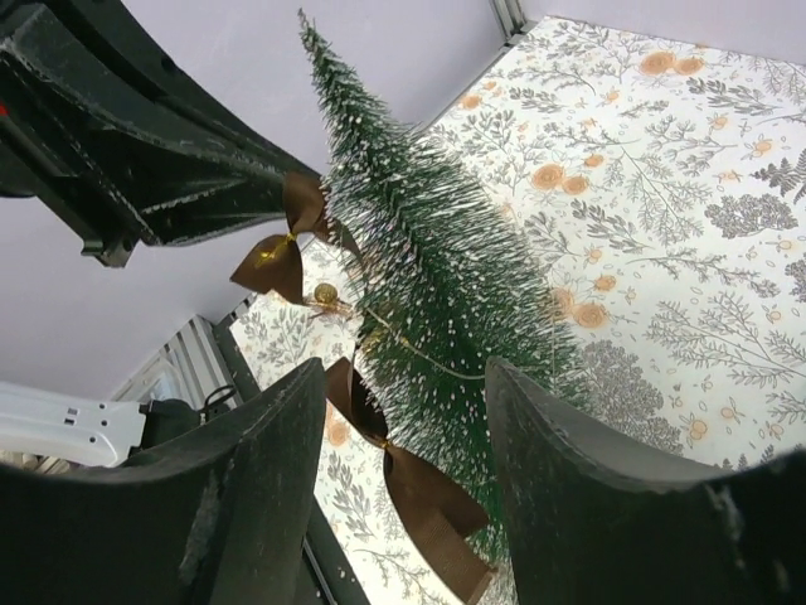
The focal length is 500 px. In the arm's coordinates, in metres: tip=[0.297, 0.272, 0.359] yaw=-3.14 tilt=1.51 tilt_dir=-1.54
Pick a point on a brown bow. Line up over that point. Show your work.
Brown bow: pixel (437, 513)
Where the gripper would land: (602, 554)
Gap right in the image: about -0.019 m
Gap up in the image: about -0.025 m, ignoring height (the point only appears above the landing spot because of the viewpoint)
Image right, in the arm's axes = (cos(yaw), sin(yaw)) = (cos(-3.14), sin(-3.14)) = (-1.000, -0.002)
Image up, in the arm's axes = (-sin(yaw), cos(yaw)) = (0.002, -1.000)
Move = gap right * image right + gap up * image up = -0.019 * (-1.000, -0.002) + (-0.025) * (0.002, -1.000) = (0.019, 0.025) m
Target = tip + move = (0.297, 0.272) + (0.019, 0.025) = (0.316, 0.297) m
Length of the move = sqrt(0.019^2 + 0.025^2) = 0.031 m
Already lined up (within 0.02 m)? 0.031 >= 0.02, so no
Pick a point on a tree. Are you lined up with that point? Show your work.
Tree: pixel (451, 290)
Where the gripper would land: (602, 554)
Gap right in the image: about 0.006 m, ignoring height (the point only appears left of the landing spot because of the viewpoint)
Gap up in the image: about 0.049 m
Image right, in the arm's axes = (cos(yaw), sin(yaw)) = (cos(-3.14), sin(-3.14)) = (-1.000, -0.002)
Image up, in the arm's axes = (-sin(yaw), cos(yaw)) = (0.002, -1.000)
Move = gap right * image right + gap up * image up = 0.006 * (-1.000, -0.002) + 0.049 * (0.002, -1.000) = (-0.006, -0.049) m
Target = tip + move = (0.297, 0.272) + (-0.006, -0.049) = (0.291, 0.223) m
Length of the move = sqrt((-0.006)^2 + (-0.049)^2) = 0.049 m
Lined up (within 0.02 m)? 0.049 >= 0.02, so no
